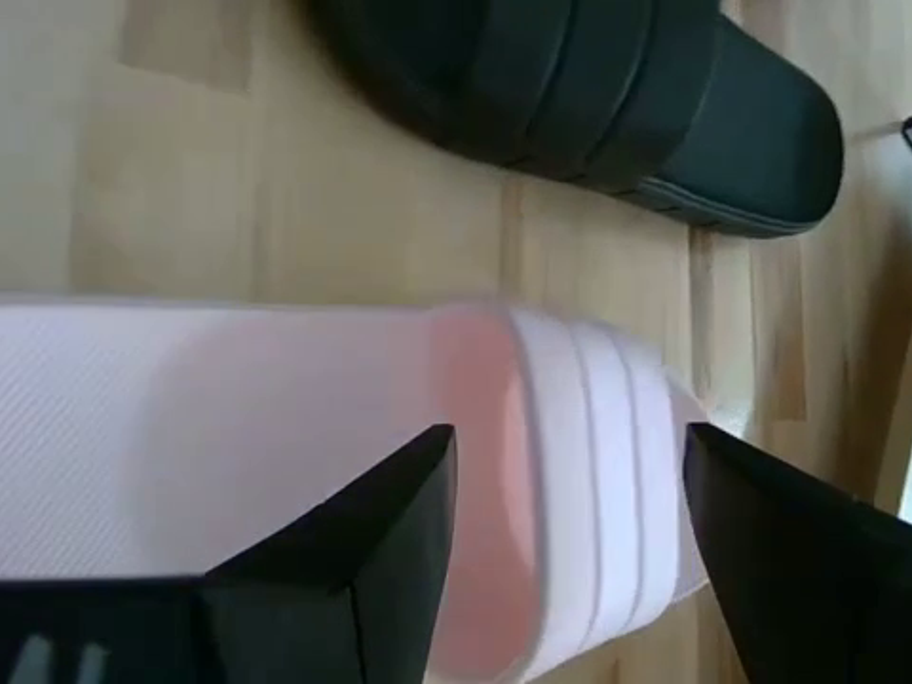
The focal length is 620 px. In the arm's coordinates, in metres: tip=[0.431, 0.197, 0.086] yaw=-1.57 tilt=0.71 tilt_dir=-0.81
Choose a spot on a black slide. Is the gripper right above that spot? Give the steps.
Black slide: at (616, 95)
Going straight down, the gripper lands at: (395, 434)
Error right in the picture ≈ 0.047 m
Error up in the picture ≈ 0.100 m
Picture right, in the arm's axes = (cos(yaw), sin(yaw)) = (cos(-1.57), sin(-1.57)) = (0.001, -1.000)
Picture up, in the arm's axes = (-sin(yaw), cos(yaw)) = (1.000, 0.001)
Move = error right × picture right + error up × picture up = 0.047 × (0.001, -1.000) + 0.100 × (1.000, 0.001) = (0.100, -0.047) m
New position = tip + move = (0.431, 0.197) + (0.100, -0.047) = (0.531, 0.150) m
Length of the move = √(0.100² + (-0.047)²) = 0.110 m
Lined up (within 0.02 m)? 0.110 ≥ 0.02, so no
